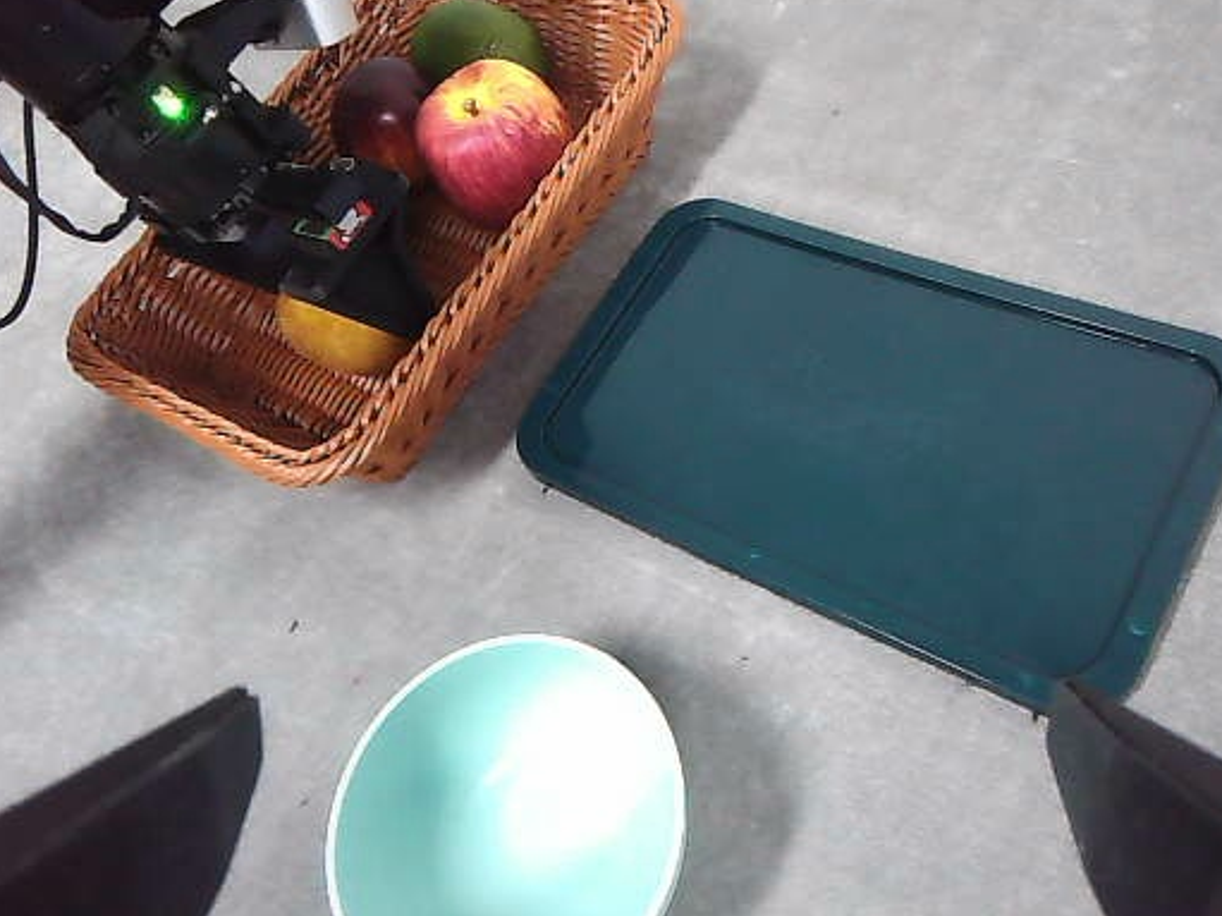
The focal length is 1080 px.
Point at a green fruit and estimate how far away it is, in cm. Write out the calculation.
Location: (477, 37)
Opposite edges: (413, 43), (537, 32)
Size in pixels = √((537 − 413)² + (43 − 32)²) = 124 px
Actual size ≈ 6.4 cm
Depth = focal length × actual size / size in pixels = 1080 × 6.4 / 124 = 55.7 cm
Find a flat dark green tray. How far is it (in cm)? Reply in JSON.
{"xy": [902, 441], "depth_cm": 43.1}
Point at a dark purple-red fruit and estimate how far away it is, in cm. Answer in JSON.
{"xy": [379, 113], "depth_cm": 52.2}
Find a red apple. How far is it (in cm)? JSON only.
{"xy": [493, 132], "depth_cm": 48.1}
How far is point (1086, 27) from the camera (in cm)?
51.7
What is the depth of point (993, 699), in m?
0.376
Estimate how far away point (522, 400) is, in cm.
49.5
